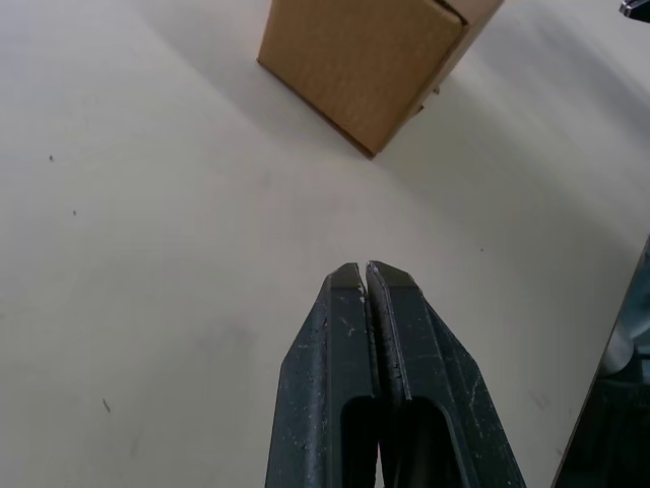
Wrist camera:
what depth is the spot at (269, 173) at
Measure in m. Number only.
0.153
Not the pixel distance, the real one: how far is the spot at (154, 96) from the spot at (352, 352) in m? Number only.
0.130
Distance of the spot at (543, 114) from the lens in m? Number only.
0.251
How much distance separates the camera from the spot at (144, 25) in m? Number only.
0.160
Is the spot at (163, 228) farther from the camera than the spot at (154, 96), or is it the other way around?
spot at (154, 96)
Could you check which is nearer to the camera, the spot at (352, 352) or the spot at (569, 130)?
spot at (352, 352)
Distance from the spot at (144, 25) to the spot at (269, 173) in m? Number only.
0.081
